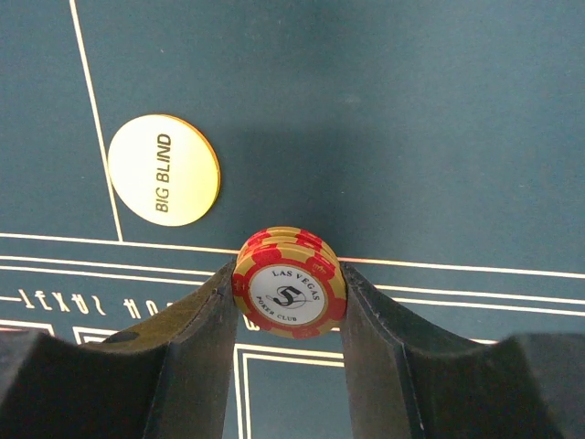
<question>Estimate how far pixel (478, 16) lies from pixel (323, 164) in the physical scene.</question>
<answer>7.2 cm</answer>
<question>depth of pixel (119, 155)</question>
<answer>14.9 cm</answer>
<question>Please determine whether pixel (263, 366) is closer to the camera than pixel (547, 31). Write 1 for yes and 0 for no.</question>
<answer>0</answer>
<question>Does pixel (478, 16) or pixel (419, 276) sit farther from the camera?</question>
<answer>pixel (419, 276)</answer>
<question>Tell me how far into the scene pixel (323, 164) sits, measured from the camera.</question>
<answer>14.4 cm</answer>
<question>Guess how far pixel (463, 15) is from the lens.</question>
<answer>11.8 cm</answer>
